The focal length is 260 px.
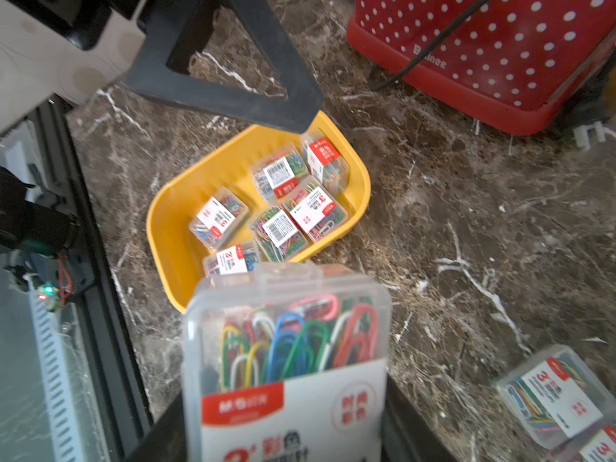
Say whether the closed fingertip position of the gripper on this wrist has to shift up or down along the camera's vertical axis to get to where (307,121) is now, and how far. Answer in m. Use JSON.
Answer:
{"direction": "up", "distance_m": 0.091}

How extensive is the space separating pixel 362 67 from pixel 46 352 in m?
0.589

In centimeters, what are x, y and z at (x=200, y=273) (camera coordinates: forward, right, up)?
(32.0, -13.8, -5.0)

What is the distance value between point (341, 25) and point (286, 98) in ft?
1.342

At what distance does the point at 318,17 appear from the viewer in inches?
16.84

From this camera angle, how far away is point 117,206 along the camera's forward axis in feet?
1.274

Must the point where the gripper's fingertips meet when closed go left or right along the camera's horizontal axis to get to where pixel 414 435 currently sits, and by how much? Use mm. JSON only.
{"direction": "right", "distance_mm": 34}

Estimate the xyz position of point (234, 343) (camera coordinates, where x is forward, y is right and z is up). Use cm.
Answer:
(5.5, -1.6, -2.3)

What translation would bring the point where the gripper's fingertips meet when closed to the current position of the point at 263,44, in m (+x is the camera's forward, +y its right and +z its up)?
(0.004, -0.011, 0.118)

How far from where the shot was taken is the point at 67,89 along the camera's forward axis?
1.605 feet

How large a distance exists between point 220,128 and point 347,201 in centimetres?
23.0

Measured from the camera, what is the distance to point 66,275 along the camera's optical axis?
0.346m

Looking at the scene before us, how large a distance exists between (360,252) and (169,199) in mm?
243

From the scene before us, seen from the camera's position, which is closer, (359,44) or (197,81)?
(197,81)

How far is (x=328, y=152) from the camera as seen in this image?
29.4cm

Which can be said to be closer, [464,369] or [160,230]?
[464,369]

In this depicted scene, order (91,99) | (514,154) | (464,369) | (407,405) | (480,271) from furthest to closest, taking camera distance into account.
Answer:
(91,99) > (514,154) > (480,271) > (464,369) > (407,405)

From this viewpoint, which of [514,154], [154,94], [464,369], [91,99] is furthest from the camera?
[91,99]

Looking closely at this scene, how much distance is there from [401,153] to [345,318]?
31.9 cm

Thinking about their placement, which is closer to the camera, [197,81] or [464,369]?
[197,81]

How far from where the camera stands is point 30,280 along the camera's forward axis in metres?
0.371

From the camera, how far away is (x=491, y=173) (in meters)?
0.318

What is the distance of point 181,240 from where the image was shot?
0.324m

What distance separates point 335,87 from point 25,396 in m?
0.589

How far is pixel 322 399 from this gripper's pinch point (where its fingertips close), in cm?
3.6

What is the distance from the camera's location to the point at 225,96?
0.102 meters

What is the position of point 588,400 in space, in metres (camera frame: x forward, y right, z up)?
(0.231, 0.231, -0.131)
